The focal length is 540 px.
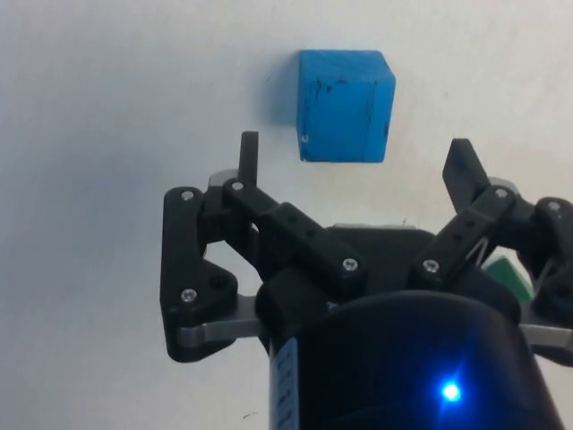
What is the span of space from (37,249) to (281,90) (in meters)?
0.214

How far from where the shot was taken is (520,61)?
33.7 centimetres

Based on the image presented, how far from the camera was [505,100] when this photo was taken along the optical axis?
351mm

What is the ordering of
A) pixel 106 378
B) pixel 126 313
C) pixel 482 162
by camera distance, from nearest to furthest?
1. pixel 482 162
2. pixel 126 313
3. pixel 106 378

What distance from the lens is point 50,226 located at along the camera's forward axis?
0.388 metres

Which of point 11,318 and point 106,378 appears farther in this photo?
point 106,378

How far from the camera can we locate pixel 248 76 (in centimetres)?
33.4

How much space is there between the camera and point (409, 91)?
34.4 cm

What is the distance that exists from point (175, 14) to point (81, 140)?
10.3cm

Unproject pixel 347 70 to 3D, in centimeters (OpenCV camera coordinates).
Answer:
(3.2, -8.3, 29.6)

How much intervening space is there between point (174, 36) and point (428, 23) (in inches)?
5.85

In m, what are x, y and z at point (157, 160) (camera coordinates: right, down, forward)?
(-0.087, -0.042, 0.363)

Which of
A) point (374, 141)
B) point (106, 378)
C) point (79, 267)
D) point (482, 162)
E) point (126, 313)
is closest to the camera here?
point (374, 141)

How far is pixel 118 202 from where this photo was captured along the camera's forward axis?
1.243 ft

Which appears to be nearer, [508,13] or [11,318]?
[508,13]

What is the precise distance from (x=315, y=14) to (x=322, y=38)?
0.56 inches

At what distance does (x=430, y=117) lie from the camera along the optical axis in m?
0.355

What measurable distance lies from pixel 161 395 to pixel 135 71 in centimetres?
29.5

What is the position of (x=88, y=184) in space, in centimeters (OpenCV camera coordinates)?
(-13.5, -2.7, 37.0)

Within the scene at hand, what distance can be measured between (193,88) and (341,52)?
0.092m

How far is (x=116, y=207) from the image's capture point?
38.2 cm

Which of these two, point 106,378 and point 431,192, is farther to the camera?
point 106,378

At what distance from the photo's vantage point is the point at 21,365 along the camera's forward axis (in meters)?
0.463
